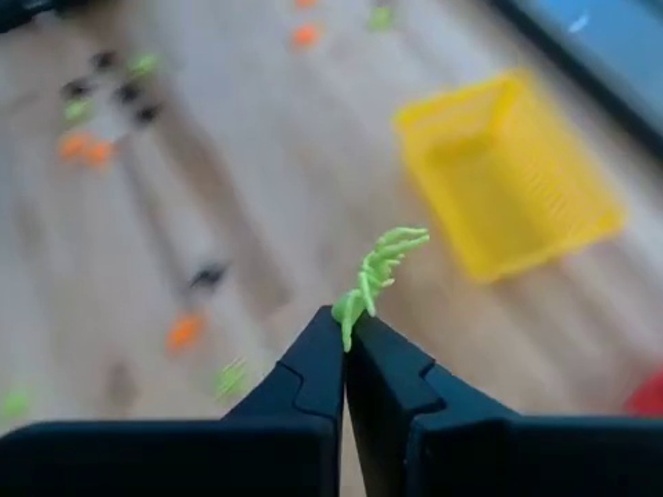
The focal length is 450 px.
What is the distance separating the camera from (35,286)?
0.368 m

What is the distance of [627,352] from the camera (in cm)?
33.5

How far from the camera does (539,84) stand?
432 mm

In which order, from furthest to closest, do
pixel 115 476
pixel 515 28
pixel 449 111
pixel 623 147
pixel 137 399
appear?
pixel 515 28
pixel 623 147
pixel 449 111
pixel 137 399
pixel 115 476

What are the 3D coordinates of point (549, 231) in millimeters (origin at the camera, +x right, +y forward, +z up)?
(175, 370, 14)

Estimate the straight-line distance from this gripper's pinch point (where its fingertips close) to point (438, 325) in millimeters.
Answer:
253

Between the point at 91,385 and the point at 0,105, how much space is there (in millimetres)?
326

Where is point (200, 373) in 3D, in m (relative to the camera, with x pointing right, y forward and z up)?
(-0.100, 0.336, -0.096)

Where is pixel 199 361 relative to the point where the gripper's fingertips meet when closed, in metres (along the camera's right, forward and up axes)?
(-0.107, 0.231, -0.068)

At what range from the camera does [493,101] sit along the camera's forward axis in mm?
383

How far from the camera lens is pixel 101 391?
13.09 inches

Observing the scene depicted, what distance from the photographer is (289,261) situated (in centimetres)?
37.1

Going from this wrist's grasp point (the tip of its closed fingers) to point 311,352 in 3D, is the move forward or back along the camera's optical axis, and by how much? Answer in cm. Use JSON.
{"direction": "back", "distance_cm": 3.1}

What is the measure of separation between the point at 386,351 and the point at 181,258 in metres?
0.325

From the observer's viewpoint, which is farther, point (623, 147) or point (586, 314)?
point (623, 147)

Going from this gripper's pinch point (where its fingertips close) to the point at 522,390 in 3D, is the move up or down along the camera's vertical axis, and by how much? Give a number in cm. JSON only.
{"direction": "down", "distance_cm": 8.3}

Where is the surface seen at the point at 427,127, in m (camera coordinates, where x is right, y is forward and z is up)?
(0.080, 0.380, 0.102)

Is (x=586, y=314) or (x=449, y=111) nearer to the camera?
(x=586, y=314)

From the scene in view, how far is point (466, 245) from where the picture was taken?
12.68 inches

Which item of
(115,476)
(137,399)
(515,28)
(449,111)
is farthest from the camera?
(515,28)

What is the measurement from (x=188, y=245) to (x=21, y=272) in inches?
5.92

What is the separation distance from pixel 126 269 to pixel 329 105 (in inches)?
9.49

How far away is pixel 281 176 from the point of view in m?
0.403

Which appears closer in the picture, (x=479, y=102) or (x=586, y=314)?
(x=586, y=314)

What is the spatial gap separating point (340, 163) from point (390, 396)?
0.352 m

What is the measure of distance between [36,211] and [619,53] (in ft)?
1.870

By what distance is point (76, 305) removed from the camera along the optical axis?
14.19 inches
